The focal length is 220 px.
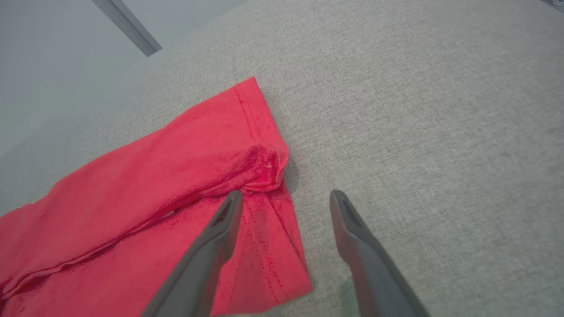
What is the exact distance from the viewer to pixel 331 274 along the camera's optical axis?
0.351ft

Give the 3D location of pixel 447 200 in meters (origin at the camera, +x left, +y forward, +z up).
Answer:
(-0.082, 0.106, -0.012)

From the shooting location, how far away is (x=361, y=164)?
12.5 centimetres

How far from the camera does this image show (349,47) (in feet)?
0.551

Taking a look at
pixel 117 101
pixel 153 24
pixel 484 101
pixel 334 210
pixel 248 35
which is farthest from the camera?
pixel 153 24

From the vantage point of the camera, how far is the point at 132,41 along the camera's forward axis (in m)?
0.539

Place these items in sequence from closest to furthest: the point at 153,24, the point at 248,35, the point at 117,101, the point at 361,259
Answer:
the point at 361,259, the point at 248,35, the point at 117,101, the point at 153,24

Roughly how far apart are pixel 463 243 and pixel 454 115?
0.072 meters

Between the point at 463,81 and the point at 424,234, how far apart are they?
0.100 meters

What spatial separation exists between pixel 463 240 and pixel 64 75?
871mm

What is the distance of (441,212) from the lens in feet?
0.343

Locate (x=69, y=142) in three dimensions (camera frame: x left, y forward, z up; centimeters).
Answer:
(24.2, 24.0, 3.8)

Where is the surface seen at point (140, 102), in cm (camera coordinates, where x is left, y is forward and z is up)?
(14.8, 22.5, 7.7)

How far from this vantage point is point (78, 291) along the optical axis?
0.434ft

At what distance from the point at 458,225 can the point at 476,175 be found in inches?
1.13

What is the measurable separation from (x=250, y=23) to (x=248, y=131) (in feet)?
0.549

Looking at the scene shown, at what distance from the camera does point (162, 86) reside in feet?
0.740

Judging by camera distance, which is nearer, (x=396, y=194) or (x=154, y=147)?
(x=396, y=194)

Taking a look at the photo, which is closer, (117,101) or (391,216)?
(391,216)

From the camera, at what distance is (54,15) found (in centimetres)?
45.1

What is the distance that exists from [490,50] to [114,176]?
0.890ft

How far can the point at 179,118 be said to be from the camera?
162mm

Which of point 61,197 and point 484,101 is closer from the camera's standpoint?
point 484,101
